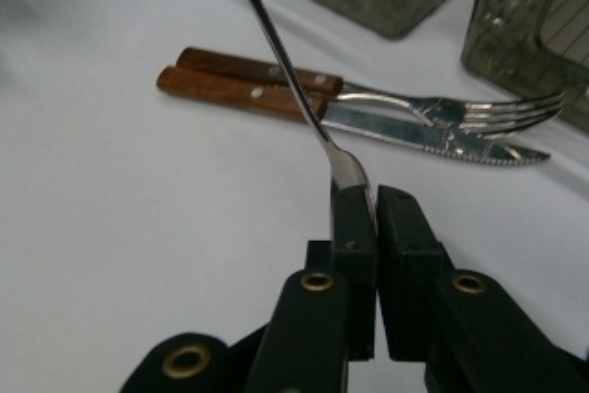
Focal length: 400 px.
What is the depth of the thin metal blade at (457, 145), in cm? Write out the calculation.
Physical span ≈ 9.9 cm
Edge pixels: (325, 114), (532, 163)
Span in pixels = √((532 − 325)² + (163 − 114)²) = 213 px
Distance = focal length × physical span / span in pixels = 400 × 9.9 / 213 = 18.6 cm
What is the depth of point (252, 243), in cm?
17.4
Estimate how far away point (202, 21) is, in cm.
26.2
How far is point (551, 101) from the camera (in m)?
0.183
